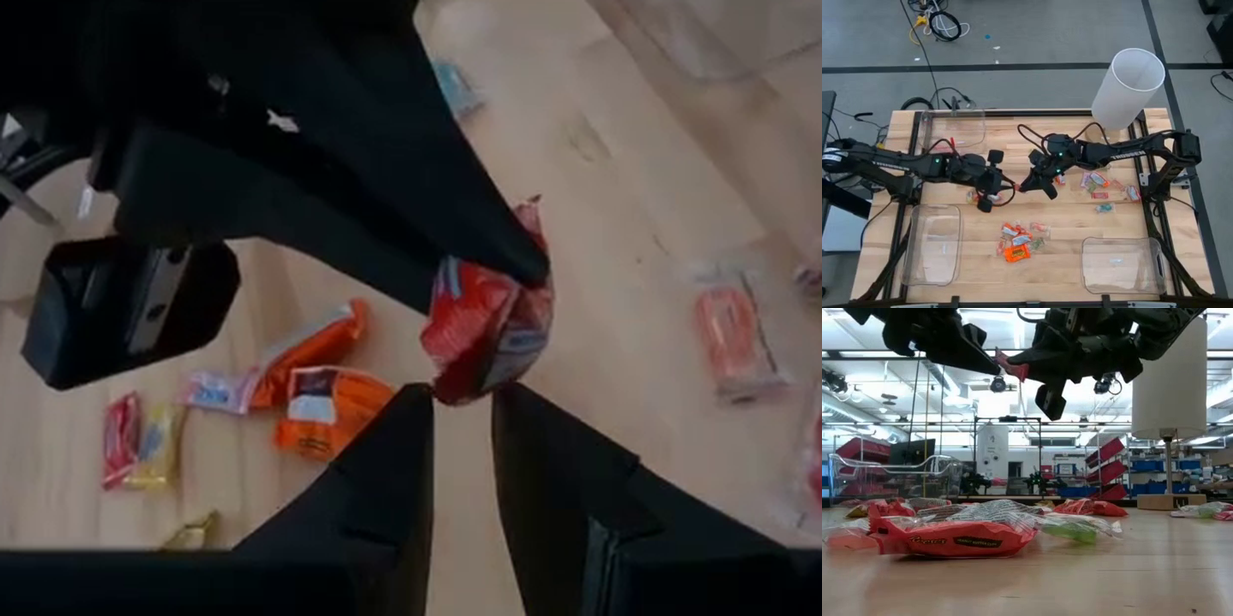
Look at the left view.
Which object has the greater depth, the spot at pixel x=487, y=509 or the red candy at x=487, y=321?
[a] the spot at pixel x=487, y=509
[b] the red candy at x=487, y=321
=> a
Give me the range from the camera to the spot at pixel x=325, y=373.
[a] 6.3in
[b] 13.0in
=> b
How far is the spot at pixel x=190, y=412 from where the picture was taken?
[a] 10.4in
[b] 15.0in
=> b
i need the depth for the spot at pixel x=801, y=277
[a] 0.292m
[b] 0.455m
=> a
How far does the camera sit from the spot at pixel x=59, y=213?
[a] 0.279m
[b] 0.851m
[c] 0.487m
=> c
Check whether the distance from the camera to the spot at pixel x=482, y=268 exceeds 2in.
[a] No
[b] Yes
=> b
